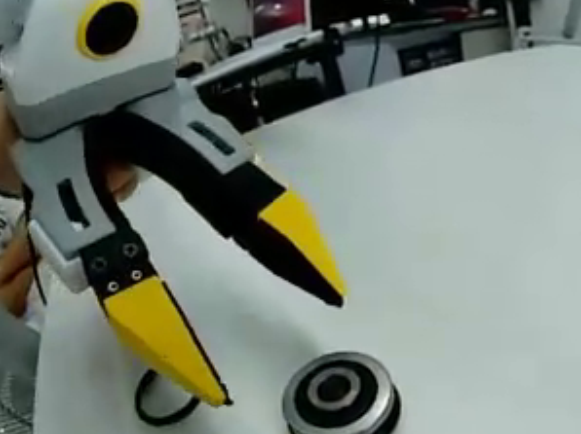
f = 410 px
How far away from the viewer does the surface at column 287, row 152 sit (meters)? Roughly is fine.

The camera is 0.48 meters from the surface at column 287, row 152.

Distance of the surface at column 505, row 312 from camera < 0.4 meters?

Yes.

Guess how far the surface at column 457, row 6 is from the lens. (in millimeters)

Its depth is about 2431 millimeters.

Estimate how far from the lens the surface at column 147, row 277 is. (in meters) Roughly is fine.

I'd say 0.13 meters.

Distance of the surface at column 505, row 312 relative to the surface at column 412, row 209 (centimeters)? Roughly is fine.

Straight line: 12 centimeters.

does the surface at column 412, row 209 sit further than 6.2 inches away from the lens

Yes.

